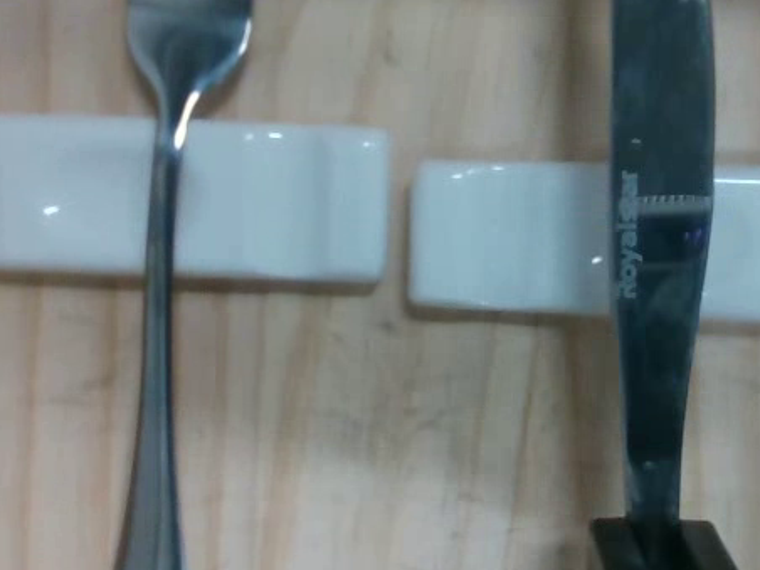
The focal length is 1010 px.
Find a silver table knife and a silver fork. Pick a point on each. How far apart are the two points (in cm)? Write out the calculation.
Silver table knife: pixel (659, 259), depth: about 17.5 cm
Silver fork: pixel (155, 327), depth: about 23.7 cm
Gap in the image plane: about 10.7 cm
Depth gap = 23.7 - 17.5 = 6.2 cm
Total distance = sqrt(gap in the image plane^2 + depth gap^2) = sqrt(10.7^2 + 6.2^2) = 12.4 cm
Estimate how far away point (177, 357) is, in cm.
24.0
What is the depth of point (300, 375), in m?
0.24
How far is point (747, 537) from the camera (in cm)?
24.5
